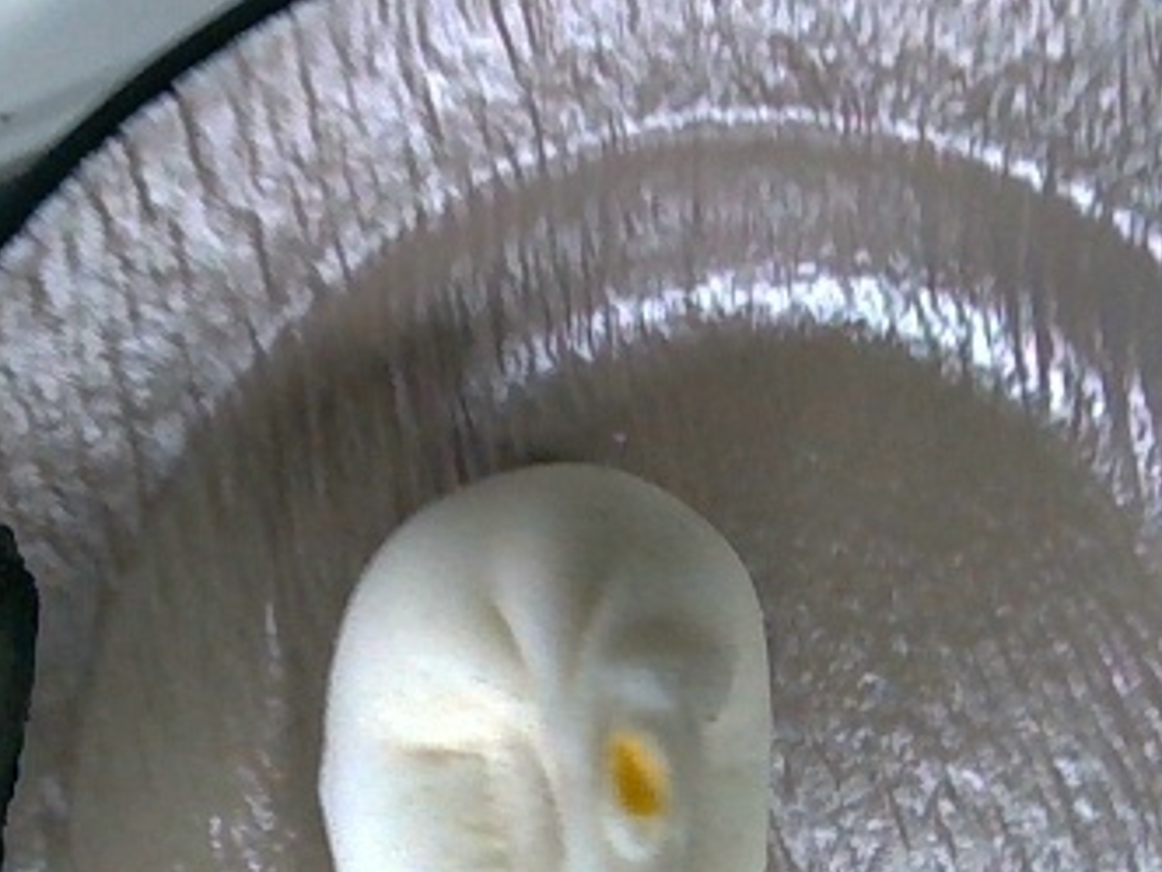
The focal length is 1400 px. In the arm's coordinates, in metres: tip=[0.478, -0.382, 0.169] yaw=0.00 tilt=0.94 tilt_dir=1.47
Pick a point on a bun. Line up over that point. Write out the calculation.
Bun: pixel (547, 761)
Spot straight below the gripper: (499, 639)
Gap right in the picture ≈ 0.004 m
Gap up in the picture ≈ -0.012 m
Picture right, in the arm's axes = (cos(yaw), sin(yaw)) = (cos(0.00), sin(0.00)) = (1.000, 0.000)
Picture up, in the arm's axes = (-sin(yaw), cos(yaw)) = (0.000, 1.000)
Move = gap right * picture right + gap up * picture up = 0.004 * (1.000, 0.000) + (-0.012) * (0.000, 1.000) = (0.004, -0.012) m
Target = tip + move = (0.478, -0.382) + (0.004, -0.012) = (0.482, -0.394) m
Distance to move = sqrt(0.004^2 + (-0.012)^2) = 0.013 m
Lined up before the move (within 0.02 m)? 0.013 < 0.02, so yes
